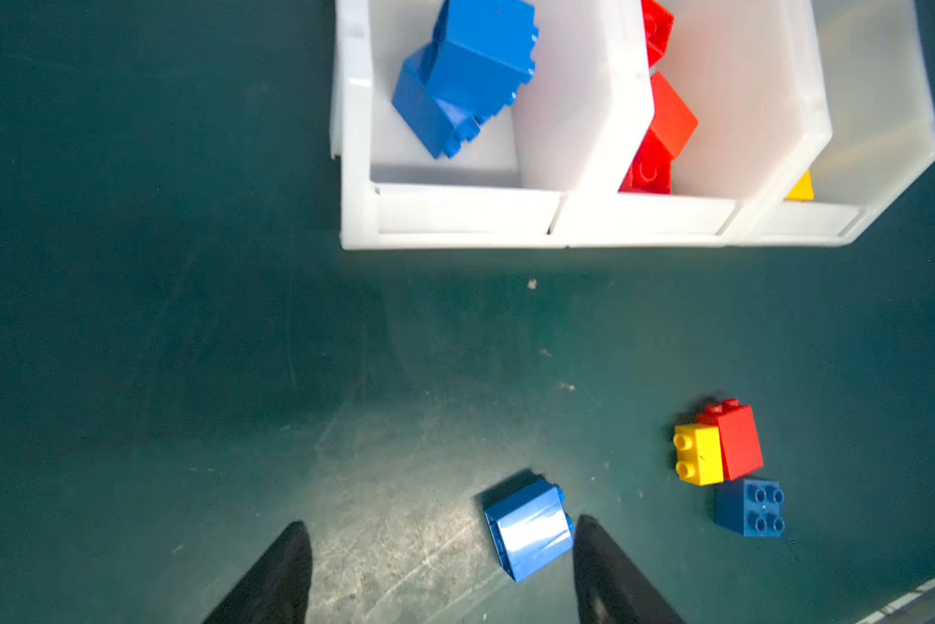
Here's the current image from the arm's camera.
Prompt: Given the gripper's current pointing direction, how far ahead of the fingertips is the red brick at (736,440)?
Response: 12.1cm

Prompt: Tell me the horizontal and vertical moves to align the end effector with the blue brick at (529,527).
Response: 4.7cm right, 10.1cm down

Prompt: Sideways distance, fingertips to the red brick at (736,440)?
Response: 19.3cm right

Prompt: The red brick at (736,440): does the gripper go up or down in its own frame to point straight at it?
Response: down

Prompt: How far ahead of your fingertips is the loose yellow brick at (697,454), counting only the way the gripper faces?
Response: 11.0cm

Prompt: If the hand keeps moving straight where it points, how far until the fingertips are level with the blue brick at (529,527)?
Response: 6.7cm

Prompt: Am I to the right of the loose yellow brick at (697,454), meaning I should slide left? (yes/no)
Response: no

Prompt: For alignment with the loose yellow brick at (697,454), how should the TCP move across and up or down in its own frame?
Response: 16.0cm right, 10.0cm down

